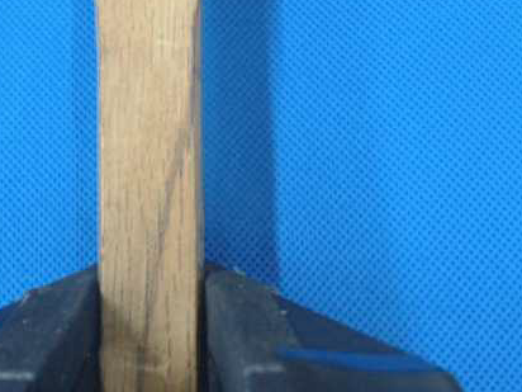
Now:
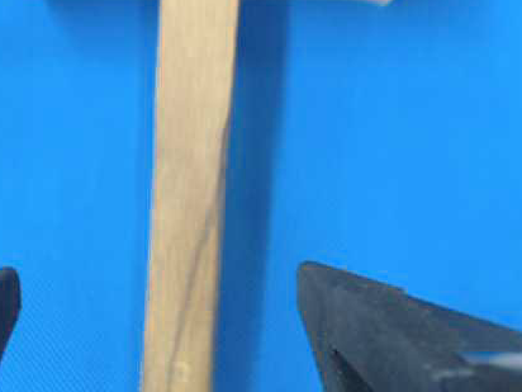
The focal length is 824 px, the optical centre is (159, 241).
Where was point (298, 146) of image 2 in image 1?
[308, 27]
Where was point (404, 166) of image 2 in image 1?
[456, 49]
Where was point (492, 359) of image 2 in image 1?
on the gripper
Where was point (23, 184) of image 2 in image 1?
out of view
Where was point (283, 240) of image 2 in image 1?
[292, 160]
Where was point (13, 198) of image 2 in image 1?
out of view
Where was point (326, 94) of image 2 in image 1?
out of view
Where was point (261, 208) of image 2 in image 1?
[260, 117]
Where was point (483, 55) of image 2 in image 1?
out of view
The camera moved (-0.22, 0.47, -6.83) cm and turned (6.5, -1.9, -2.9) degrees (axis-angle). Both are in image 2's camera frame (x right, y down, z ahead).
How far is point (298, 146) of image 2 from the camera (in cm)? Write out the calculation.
Same point in image 1: (308, 27)
Lens distortion: small
With the camera's turn undone = (308, 27) rotated by (-6.5, 1.9, 2.9) degrees = (341, 132)
Shift in x = 341 - 298 = 43 px
Pixels from centre = 341 - 159 = 182 px
Depth = (focal length × move right - pixels from centre × move ahead) / shift = (824 × (-0.22) - 182 × (-6.83)) / 43 = (-181.28 - (-1243.06)) / 43 = 1061.78 / 43 = 24.7 cm
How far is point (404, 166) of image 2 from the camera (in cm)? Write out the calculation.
Same point in image 1: (456, 49)
Lens distortion: small
With the camera's turn undone = (456, 49) rotated by (-6.5, 1.9, 2.9) degrees = (488, 159)
Shift in x = 488 - 404 = 84 px
Pixels from centre = 488 - 159 = 329 px
Depth = (focal length × move right - pixels from centre × move ahead) / shift = (824 × (-0.22) - 329 × (-6.83)) / 84 = (-181.28 - (-2247.07)) / 84 = 2065.79 / 84 = 24.6 cm
